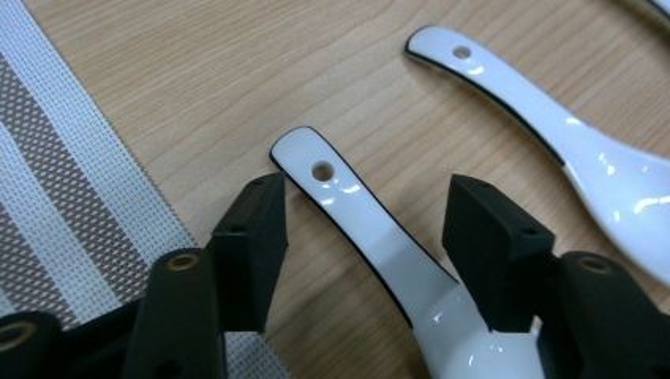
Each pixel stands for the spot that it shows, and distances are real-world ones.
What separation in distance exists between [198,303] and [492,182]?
10.2 centimetres

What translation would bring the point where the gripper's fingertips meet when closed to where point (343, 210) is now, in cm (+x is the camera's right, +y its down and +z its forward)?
(-0.7, -0.1, -1.3)

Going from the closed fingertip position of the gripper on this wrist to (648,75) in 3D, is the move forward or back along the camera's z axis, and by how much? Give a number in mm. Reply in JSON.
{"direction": "forward", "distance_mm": 24}

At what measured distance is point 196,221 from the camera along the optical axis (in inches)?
4.22

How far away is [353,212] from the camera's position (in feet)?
0.33

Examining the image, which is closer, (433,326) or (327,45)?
(433,326)

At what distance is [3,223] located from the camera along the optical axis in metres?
0.10

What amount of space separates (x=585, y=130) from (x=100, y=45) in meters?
0.17

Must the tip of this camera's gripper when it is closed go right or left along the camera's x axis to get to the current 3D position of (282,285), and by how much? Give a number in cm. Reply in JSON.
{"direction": "left", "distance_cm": 2.6}

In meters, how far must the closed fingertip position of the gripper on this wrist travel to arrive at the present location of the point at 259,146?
0.04

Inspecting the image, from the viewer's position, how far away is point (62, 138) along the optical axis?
109 millimetres

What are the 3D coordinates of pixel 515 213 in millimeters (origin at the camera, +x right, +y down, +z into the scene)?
(39, 5, 73)

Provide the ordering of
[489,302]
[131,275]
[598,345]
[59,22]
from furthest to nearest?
[59,22]
[131,275]
[489,302]
[598,345]

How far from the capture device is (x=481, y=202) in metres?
0.08

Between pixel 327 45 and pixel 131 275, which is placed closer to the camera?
pixel 131 275

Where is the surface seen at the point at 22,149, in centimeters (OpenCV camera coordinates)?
(-9.9, -1.3, 10.8)

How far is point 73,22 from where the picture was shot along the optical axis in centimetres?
12.2

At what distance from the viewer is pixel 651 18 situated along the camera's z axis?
14.5 centimetres

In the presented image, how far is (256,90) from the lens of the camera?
121 mm

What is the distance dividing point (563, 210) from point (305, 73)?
4.06 inches

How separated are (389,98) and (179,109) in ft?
0.24

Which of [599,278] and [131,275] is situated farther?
[131,275]

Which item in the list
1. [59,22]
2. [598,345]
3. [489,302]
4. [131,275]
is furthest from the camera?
[59,22]

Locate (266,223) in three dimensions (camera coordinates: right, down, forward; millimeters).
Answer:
(-15, 7, 75)

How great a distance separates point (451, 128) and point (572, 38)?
0.229ft

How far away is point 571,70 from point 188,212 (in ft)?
0.50

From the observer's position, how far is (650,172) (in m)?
0.11
